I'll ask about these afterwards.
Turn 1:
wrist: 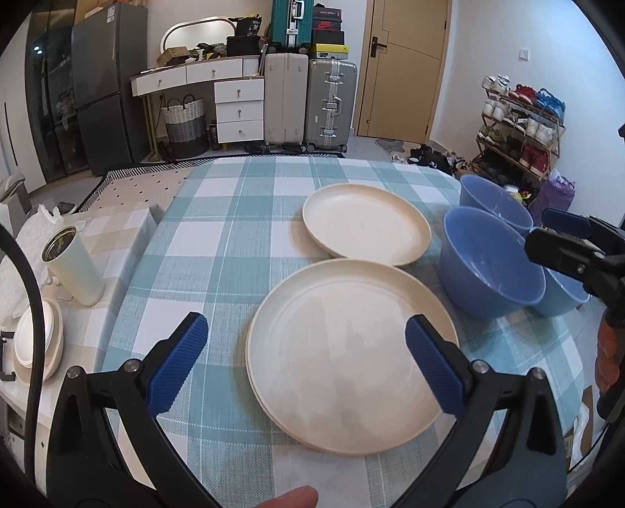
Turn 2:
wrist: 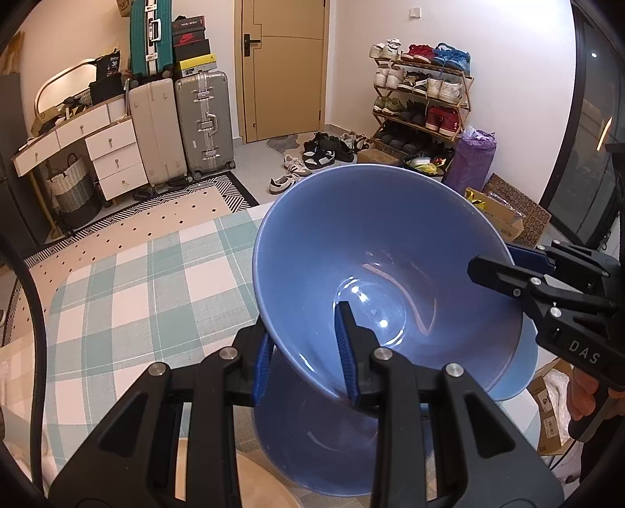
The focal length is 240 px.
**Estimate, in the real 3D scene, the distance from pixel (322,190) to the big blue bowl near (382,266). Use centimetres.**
8.9

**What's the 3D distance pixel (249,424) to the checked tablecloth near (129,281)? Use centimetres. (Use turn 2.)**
40.9

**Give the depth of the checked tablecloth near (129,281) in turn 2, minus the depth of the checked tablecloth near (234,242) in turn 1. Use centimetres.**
5.8

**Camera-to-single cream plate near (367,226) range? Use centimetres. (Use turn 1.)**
43.0

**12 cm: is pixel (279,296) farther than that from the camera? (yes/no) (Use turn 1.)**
yes

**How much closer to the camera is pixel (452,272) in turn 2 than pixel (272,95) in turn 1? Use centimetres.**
159.7

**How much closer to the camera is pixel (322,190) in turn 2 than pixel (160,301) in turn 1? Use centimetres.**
10.1

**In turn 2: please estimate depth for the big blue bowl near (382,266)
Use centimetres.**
20.8

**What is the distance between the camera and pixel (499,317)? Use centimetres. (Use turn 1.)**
22.8

